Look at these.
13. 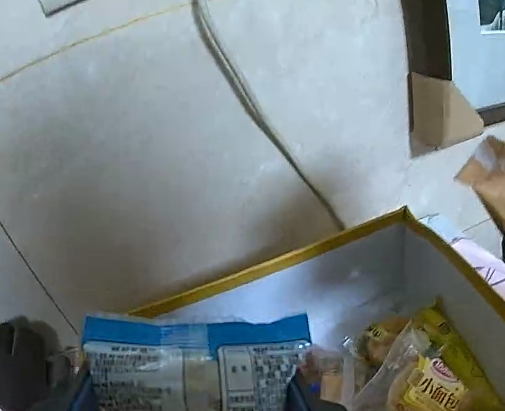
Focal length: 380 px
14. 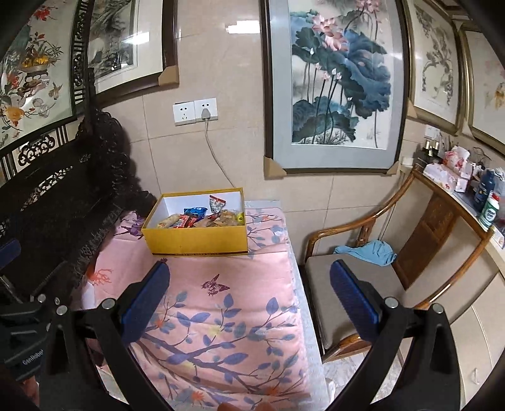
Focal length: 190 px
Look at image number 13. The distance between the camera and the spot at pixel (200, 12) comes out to 30.6 cm.
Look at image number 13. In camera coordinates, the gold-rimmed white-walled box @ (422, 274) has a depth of 34.6 cm.
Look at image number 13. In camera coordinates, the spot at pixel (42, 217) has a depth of 34.0 cm.
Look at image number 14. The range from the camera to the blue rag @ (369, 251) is 86.4 cm.
